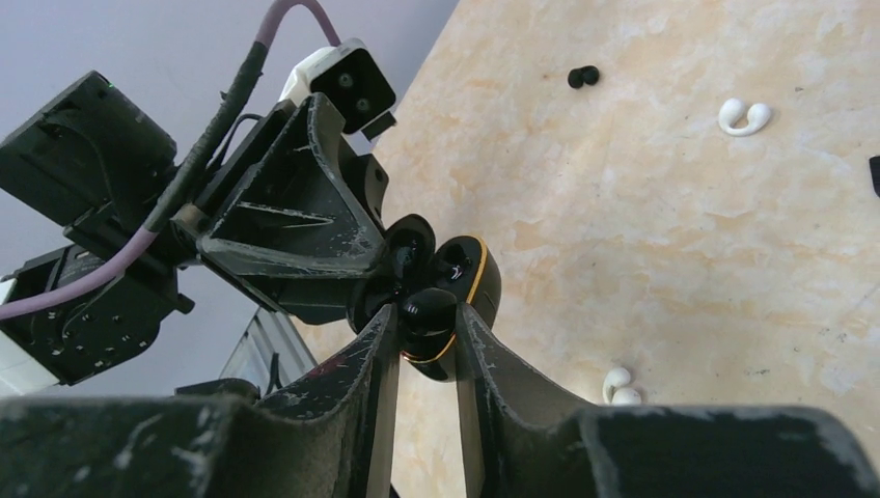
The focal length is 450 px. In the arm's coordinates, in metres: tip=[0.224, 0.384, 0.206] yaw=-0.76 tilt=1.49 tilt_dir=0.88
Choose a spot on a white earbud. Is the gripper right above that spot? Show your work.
White earbud: at (732, 111)
Going straight down, the gripper lands at: (428, 313)
Offset right in the image ≈ 0.108 m
Offset up in the image ≈ 0.168 m
Image right, in the arm's axes = (cos(yaw), sin(yaw)) = (cos(-0.76), sin(-0.76)) = (0.725, -0.689)
Image up, in the arm's axes = (-sin(yaw), cos(yaw)) = (0.689, 0.725)
Move = offset right * image right + offset up * image up = 0.108 * (0.725, -0.689) + 0.168 * (0.689, 0.725) = (0.194, 0.047) m
Goal = tip + move = (0.224, 0.384) + (0.194, 0.047) = (0.418, 0.431) m
Length of the move = sqrt(0.194^2 + 0.047^2) = 0.200 m
Lined up (within 0.02 m)? 0.200 >= 0.02, so no
